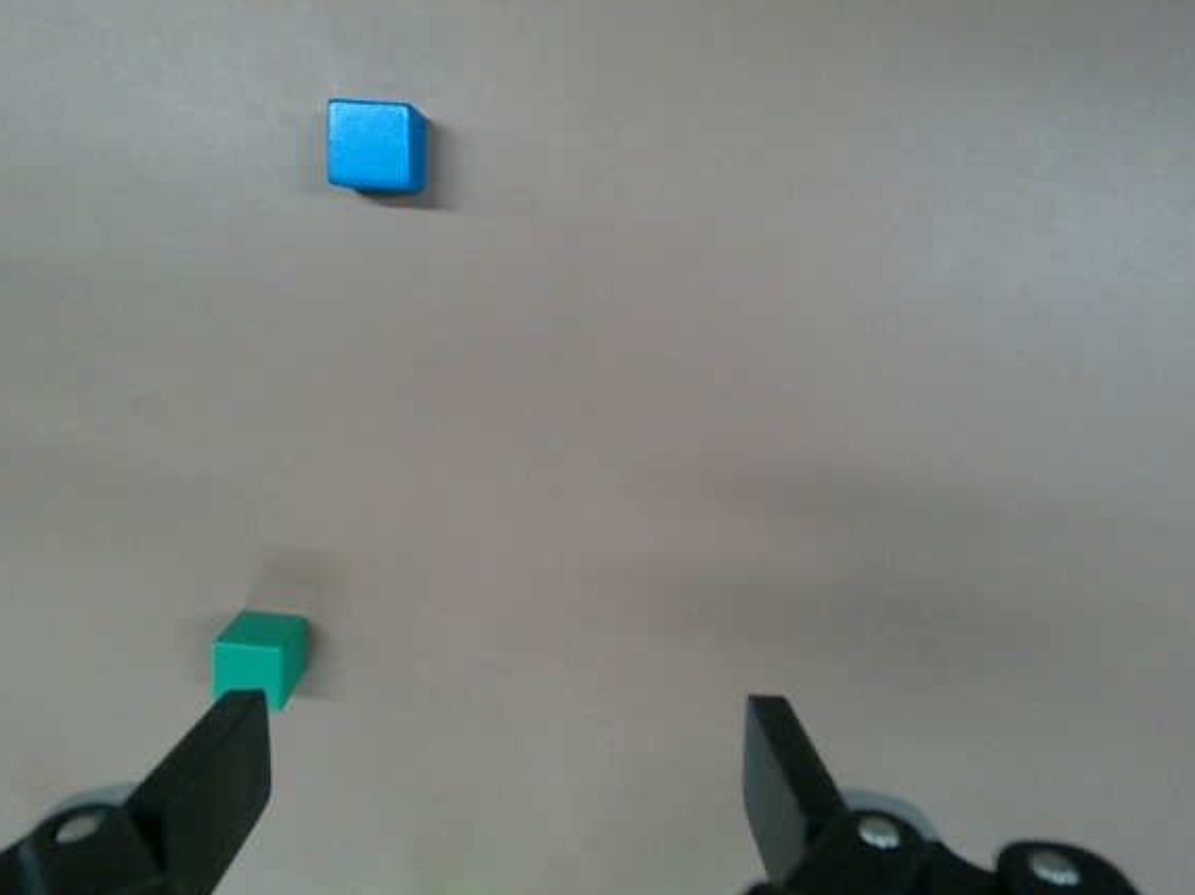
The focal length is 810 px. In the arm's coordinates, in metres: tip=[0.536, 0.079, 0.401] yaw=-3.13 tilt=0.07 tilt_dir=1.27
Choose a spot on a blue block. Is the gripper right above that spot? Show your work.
Blue block: at (376, 145)
Where the gripper would land: (559, 400)
Error right in the image: about -0.105 m
Error up in the image: about 0.163 m
Image right, in the arm's axes = (cos(yaw), sin(yaw)) = (cos(-3.13), sin(-3.13)) = (-1.000, -0.012)
Image up, in the arm's axes = (-sin(yaw), cos(yaw)) = (0.012, -1.000)
Move = error right * image right + error up * image up = -0.105 * (-1.000, -0.012) + 0.163 * (0.012, -1.000) = (0.107, -0.162) m
Goal = tip + move = (0.536, 0.079) + (0.107, -0.162) = (0.643, -0.083) m
Distance to move = sqrt(0.107^2 + (-0.162)^2) = 0.194 m
Lined up (within 0.02 m)? 0.194 >= 0.02, so no
